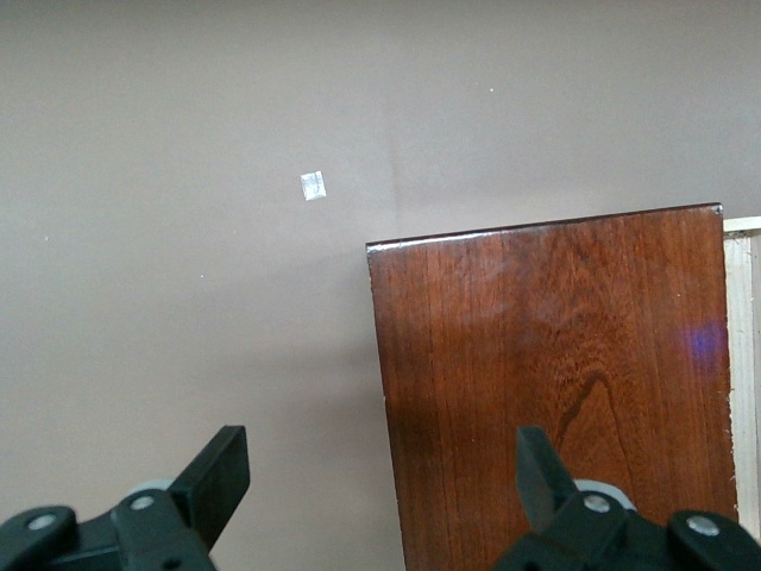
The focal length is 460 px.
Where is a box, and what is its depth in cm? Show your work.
Location: (559, 381)
Edge pixels: (386, 411), (729, 371)
Size in the image = √((729 - 386)² + (411 - 371)²) = 345 px
Physical size ≈ 25.5 cm
Distance from the camera = focal length × physical size / size in the image = 460 × 25.5 / 345 = 34.0 cm
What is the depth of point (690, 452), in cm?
34.2
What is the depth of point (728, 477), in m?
0.34
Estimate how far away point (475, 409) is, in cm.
34.0
